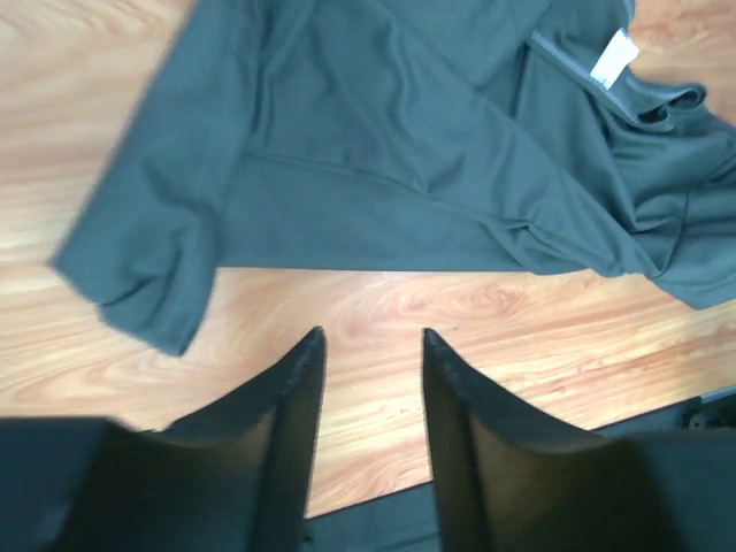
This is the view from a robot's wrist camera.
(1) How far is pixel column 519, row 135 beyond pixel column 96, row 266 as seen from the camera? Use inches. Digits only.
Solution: 2.8
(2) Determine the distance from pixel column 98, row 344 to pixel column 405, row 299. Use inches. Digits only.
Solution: 8.5
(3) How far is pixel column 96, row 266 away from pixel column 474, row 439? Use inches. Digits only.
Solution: 10.3
